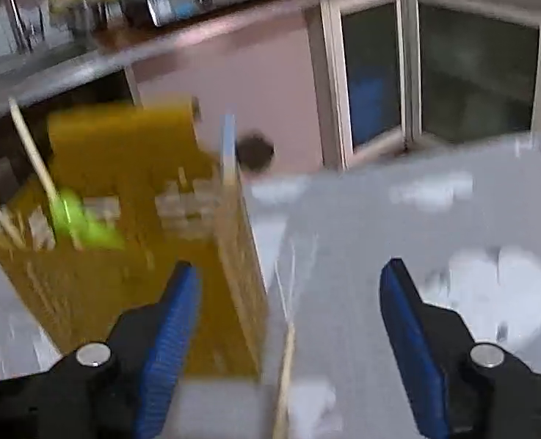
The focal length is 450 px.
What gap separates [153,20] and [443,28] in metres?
0.873

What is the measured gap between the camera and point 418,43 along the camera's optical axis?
4.409 feet

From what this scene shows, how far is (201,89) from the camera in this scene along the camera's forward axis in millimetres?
1161

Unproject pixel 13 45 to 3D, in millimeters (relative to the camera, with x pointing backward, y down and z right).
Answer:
(-1258, -549, -873)

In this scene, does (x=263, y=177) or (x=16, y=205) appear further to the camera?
(x=263, y=177)

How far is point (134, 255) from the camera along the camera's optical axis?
0.736 ft

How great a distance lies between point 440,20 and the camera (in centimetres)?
123.5

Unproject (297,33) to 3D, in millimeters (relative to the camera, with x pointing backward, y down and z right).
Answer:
(-1242, -541, 78)

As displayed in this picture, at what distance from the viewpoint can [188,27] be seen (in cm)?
102.7

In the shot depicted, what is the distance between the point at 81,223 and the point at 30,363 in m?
0.182

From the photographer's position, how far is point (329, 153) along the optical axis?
4.983 feet

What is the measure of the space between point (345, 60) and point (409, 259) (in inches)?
43.51

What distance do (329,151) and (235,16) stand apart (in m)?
0.615

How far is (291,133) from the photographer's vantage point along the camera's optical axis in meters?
1.421

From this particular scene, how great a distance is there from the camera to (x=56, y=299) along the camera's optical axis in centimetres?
25.7

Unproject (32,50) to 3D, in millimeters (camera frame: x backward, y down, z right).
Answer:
(-1225, -510, -768)

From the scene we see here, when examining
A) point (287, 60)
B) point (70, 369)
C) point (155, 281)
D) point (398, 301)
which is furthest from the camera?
point (287, 60)

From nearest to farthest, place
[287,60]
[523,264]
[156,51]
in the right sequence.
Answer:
[523,264] < [156,51] < [287,60]

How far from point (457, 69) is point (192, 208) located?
1.277 m

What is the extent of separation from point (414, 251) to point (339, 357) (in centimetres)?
11.2

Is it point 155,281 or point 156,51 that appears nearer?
point 155,281

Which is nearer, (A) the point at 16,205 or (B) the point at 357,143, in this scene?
(A) the point at 16,205

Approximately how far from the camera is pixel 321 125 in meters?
1.471
